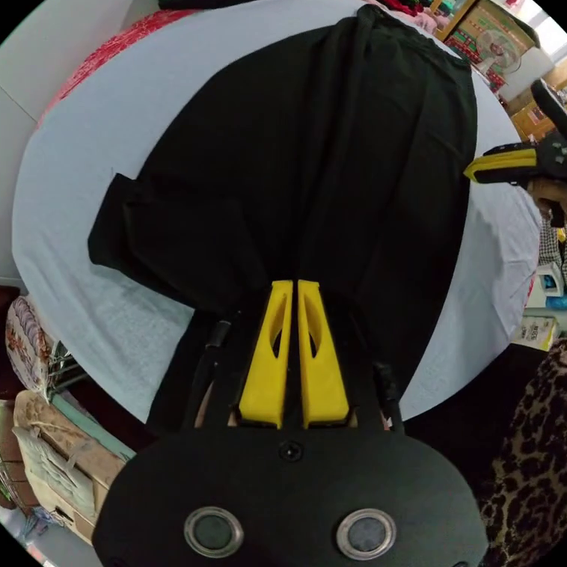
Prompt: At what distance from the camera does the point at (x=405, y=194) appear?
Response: ~195 millimeters.

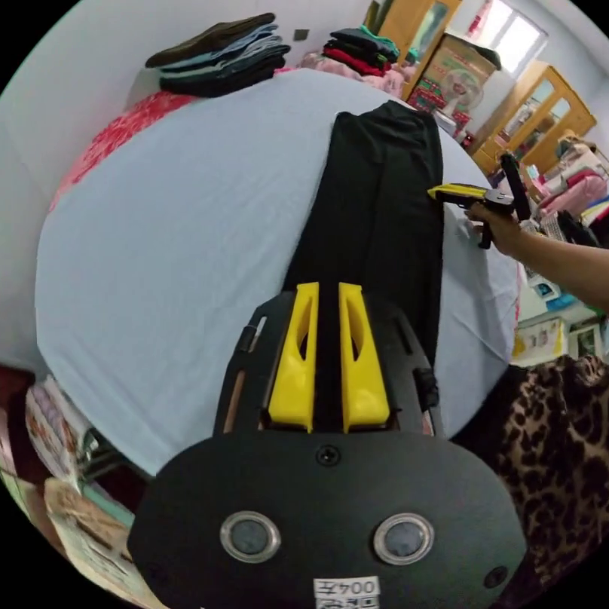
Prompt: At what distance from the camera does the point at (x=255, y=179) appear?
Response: ~299 millimeters.

